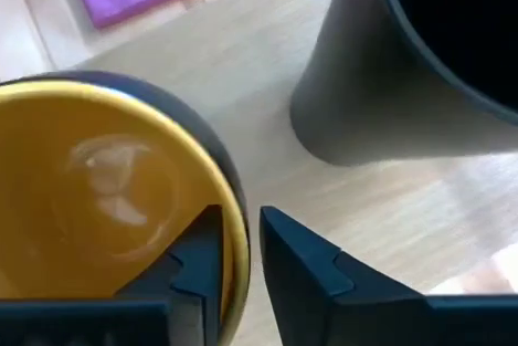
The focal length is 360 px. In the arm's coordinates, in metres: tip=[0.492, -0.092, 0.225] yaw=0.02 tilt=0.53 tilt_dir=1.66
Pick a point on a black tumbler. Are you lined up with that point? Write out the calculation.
Black tumbler: at (434, 81)
Spot straight below the gripper: (253, 222)
Gap right in the image: about 0.036 m
Gap up in the image: about 0.028 m
Image right, in the arm's axes = (cos(yaw), sin(yaw)) = (cos(0.02), sin(0.02)) = (1.000, 0.020)
Image up, in the arm's axes = (-sin(yaw), cos(yaw)) = (-0.020, 1.000)
Move = gap right * image right + gap up * image up = 0.036 * (1.000, 0.020) + 0.028 * (-0.020, 1.000) = (0.035, 0.029) m
New position = tip + move = (0.492, -0.092) + (0.035, 0.029) = (0.527, -0.063) m
Distance to move = sqrt(0.035^2 + 0.029^2) = 0.045 m
Lined up (within 0.02 m)? 0.045 >= 0.02, so no
